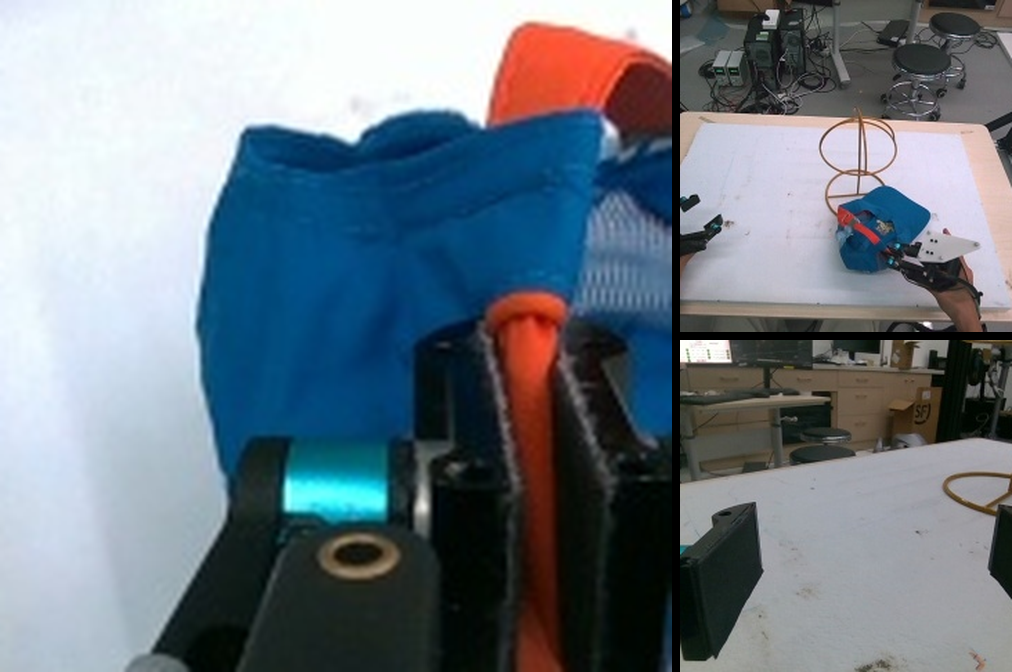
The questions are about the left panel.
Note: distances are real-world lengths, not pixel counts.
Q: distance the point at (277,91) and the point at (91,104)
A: 6.0 cm or so.
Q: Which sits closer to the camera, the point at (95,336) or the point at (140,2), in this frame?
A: The point at (95,336), I think.
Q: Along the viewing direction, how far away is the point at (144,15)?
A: About 35.9 cm.
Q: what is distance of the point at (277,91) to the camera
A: Around 32.7 cm.
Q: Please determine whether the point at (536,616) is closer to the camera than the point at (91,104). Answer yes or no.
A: yes
